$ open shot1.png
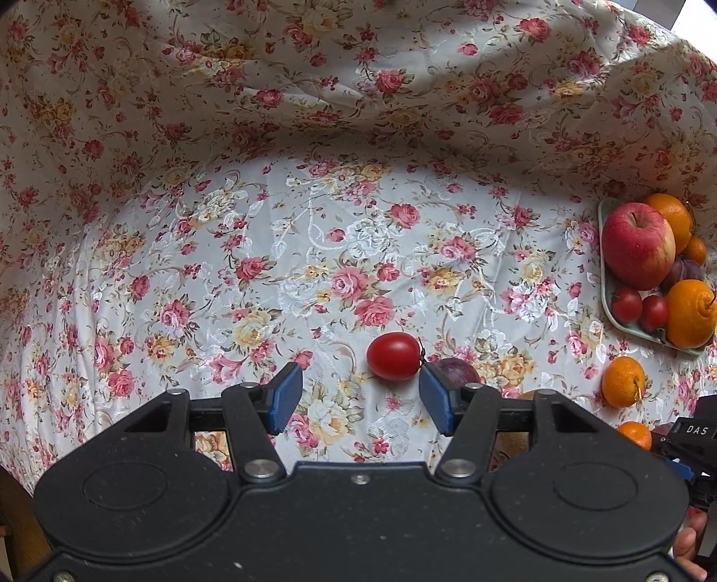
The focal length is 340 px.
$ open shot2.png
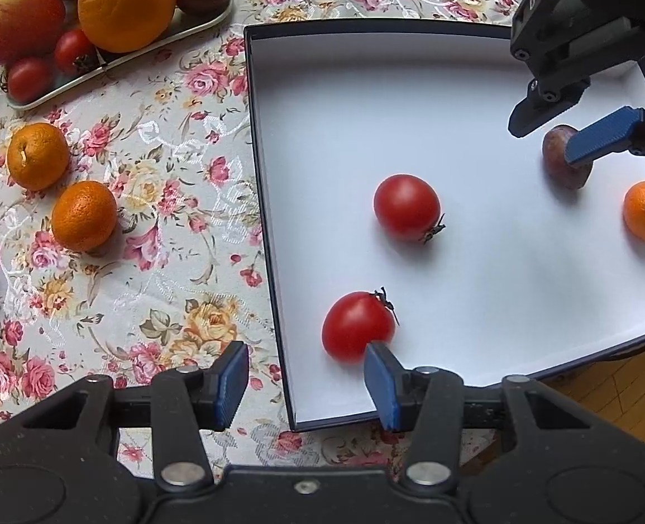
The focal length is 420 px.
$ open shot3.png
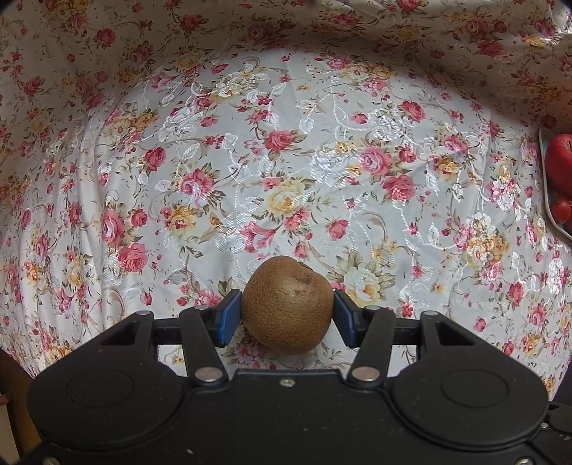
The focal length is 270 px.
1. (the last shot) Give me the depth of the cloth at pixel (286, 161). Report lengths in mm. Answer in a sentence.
The cloth at pixel (286, 161) has a depth from the camera of 212 mm.
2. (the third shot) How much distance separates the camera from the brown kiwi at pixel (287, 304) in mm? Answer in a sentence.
The depth of the brown kiwi at pixel (287, 304) is 123 mm.
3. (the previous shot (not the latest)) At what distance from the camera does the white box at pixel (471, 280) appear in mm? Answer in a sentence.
In camera coordinates, the white box at pixel (471, 280) has a depth of 233 mm.
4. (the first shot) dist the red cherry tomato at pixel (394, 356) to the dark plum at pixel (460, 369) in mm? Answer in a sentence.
The estimated distance from the dark plum at pixel (460, 369) to the red cherry tomato at pixel (394, 356) is 44 mm.
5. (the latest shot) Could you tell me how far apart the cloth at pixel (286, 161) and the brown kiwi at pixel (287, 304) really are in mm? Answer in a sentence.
Measured point to point, the cloth at pixel (286, 161) and the brown kiwi at pixel (287, 304) are 128 mm apart.
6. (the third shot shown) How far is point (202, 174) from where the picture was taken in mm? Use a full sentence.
The distance from the camera to point (202, 174) comes out to 210 mm.
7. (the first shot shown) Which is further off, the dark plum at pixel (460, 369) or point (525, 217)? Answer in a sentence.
From the camera's viewpoint, the farther of the dark plum at pixel (460, 369) and point (525, 217) is point (525, 217).
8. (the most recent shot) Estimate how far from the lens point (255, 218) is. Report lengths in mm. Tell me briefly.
The z-distance from the camera to point (255, 218) is 200 mm.
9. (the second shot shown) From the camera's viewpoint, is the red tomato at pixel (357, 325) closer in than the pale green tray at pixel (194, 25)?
yep
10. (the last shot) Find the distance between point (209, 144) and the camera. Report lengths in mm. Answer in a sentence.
Relative to the camera, point (209, 144) sits at a depth of 216 mm.
